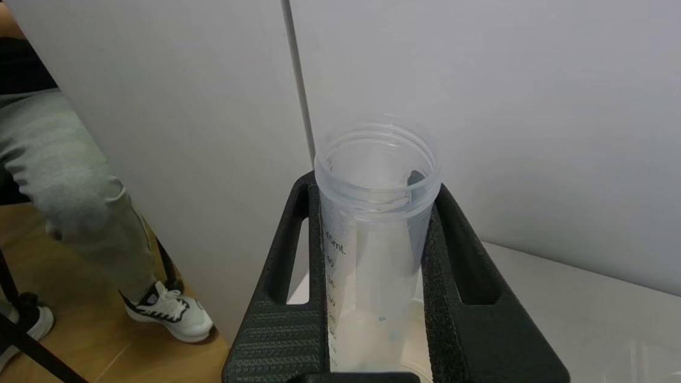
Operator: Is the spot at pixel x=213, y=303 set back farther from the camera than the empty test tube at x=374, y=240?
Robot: Yes
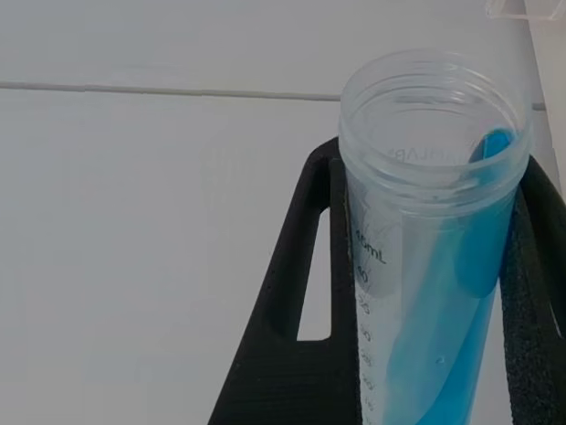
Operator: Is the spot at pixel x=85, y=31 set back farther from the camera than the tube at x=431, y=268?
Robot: Yes
